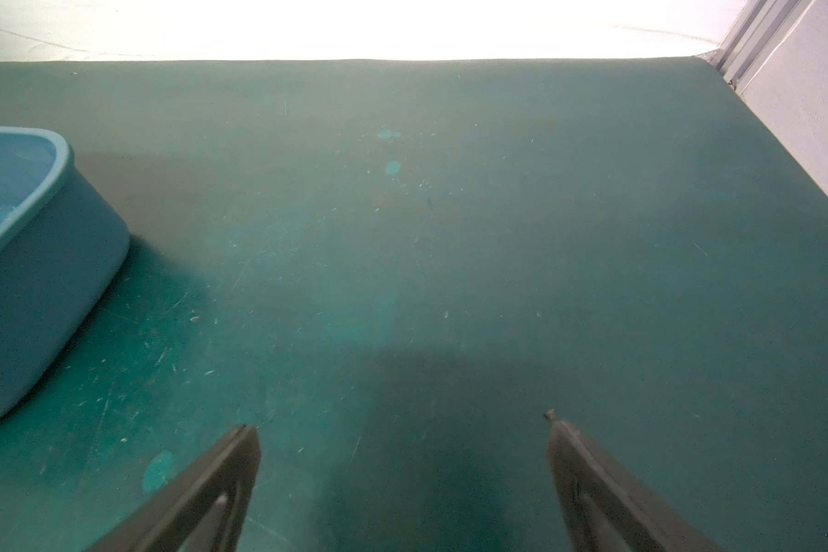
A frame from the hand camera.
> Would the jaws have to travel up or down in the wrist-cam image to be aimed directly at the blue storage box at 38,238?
Up
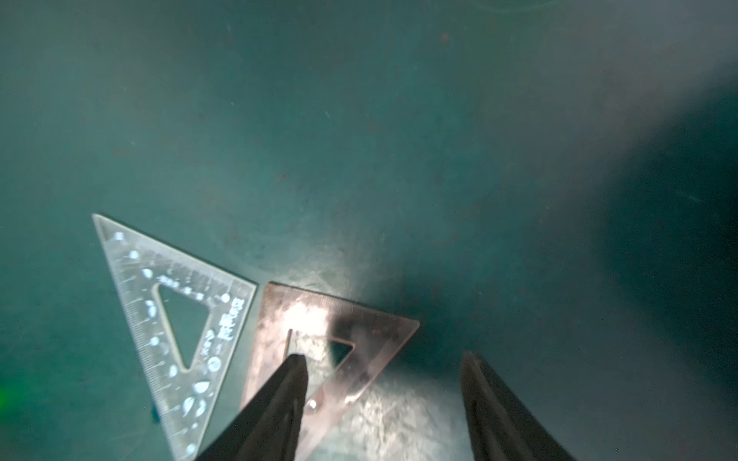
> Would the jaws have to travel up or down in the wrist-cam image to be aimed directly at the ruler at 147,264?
Up
